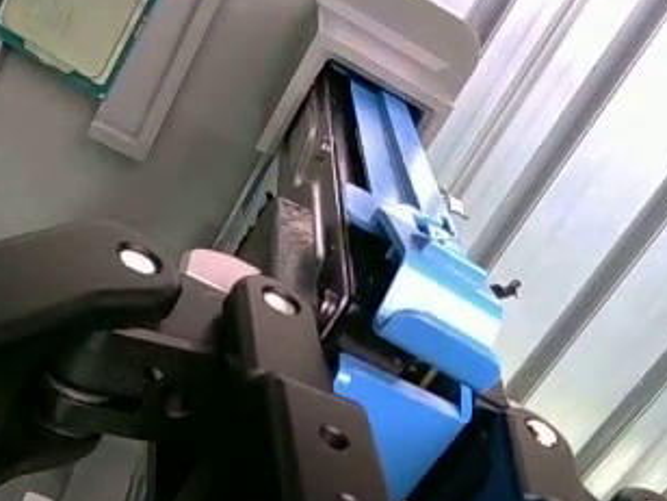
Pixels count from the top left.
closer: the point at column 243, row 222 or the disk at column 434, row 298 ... disk at column 434, row 298
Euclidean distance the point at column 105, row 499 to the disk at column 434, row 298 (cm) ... 24.2
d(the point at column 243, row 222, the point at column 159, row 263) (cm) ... 13.8
